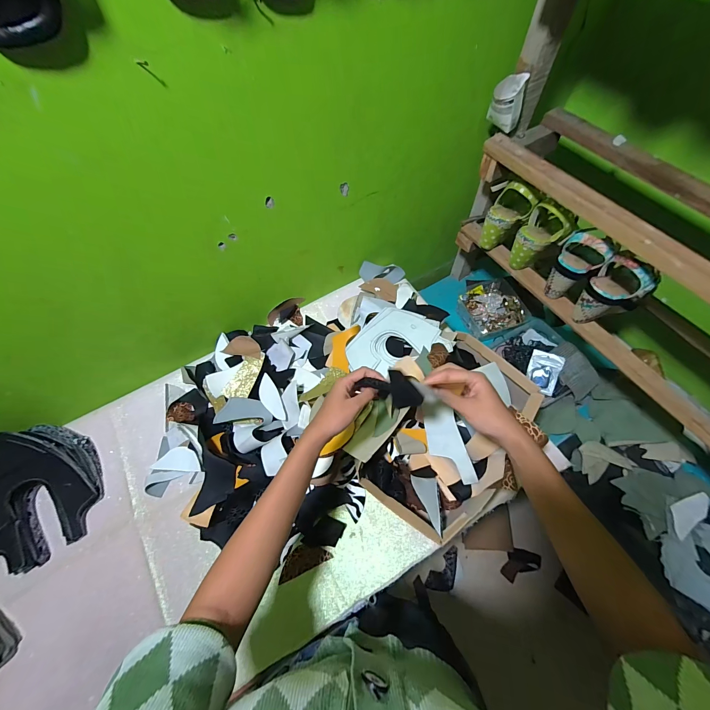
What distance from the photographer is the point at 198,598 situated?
313 mm

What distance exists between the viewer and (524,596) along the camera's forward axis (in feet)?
3.621

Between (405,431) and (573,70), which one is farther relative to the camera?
(573,70)

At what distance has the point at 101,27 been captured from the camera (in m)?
0.310

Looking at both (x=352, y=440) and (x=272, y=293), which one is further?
(x=272, y=293)

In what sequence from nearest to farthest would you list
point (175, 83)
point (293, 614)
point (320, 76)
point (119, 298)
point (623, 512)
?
point (175, 83) → point (320, 76) → point (293, 614) → point (119, 298) → point (623, 512)

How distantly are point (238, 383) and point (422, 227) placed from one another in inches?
23.98

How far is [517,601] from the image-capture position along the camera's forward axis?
1.101 m

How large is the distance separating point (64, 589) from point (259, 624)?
0.368 meters

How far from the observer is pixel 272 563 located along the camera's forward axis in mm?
354

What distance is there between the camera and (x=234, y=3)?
0.344 m

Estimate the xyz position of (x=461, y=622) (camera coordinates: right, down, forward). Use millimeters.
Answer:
(373, 940, 1086)

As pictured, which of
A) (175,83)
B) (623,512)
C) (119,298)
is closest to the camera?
(175,83)

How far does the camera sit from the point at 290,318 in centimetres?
79.2

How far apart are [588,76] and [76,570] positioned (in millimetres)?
1471

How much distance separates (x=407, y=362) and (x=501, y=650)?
116.9 cm

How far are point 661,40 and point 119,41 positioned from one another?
0.920 metres

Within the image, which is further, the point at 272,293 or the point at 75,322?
the point at 272,293

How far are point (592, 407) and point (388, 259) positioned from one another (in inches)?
25.36

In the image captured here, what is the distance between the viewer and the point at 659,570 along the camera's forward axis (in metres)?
0.627

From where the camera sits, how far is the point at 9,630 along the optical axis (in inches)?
20.67

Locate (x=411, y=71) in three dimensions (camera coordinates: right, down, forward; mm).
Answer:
(91, -460, 502)

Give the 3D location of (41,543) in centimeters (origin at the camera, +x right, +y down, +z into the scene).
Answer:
(-59.0, 35.5, 58.2)
